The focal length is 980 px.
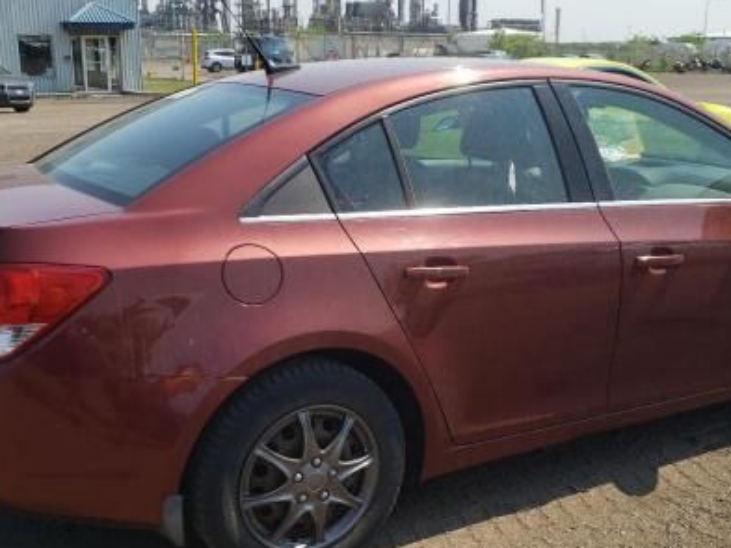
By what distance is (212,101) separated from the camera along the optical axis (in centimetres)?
375

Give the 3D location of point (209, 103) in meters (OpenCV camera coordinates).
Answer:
(-0.58, -0.64, 3.74)

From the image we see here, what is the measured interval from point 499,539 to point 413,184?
1.27 meters

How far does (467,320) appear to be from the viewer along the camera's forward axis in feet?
10.7

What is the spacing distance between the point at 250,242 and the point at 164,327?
0.36m

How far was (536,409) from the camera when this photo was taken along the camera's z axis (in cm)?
353

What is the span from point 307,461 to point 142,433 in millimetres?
539

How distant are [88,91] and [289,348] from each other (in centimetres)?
3841

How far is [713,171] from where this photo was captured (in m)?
4.03

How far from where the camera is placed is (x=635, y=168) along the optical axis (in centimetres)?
383

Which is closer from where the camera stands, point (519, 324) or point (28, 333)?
point (28, 333)

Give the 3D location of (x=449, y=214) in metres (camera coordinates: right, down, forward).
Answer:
(0.28, -0.20, 3.30)

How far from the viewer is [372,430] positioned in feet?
10.4

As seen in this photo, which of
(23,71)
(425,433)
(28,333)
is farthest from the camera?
(23,71)

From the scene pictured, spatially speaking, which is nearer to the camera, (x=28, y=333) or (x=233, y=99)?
(x=28, y=333)

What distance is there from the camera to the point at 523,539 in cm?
341

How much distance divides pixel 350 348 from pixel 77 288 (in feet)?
2.70

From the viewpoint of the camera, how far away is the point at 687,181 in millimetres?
3941

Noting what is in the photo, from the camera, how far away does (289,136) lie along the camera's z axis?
3.17 m

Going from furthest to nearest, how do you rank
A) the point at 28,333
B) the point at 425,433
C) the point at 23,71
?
1. the point at 23,71
2. the point at 425,433
3. the point at 28,333

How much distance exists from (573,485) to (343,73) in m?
1.82

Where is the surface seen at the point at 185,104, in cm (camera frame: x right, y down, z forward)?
(-69, -65, 387)

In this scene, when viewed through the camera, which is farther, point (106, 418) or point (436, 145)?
point (436, 145)
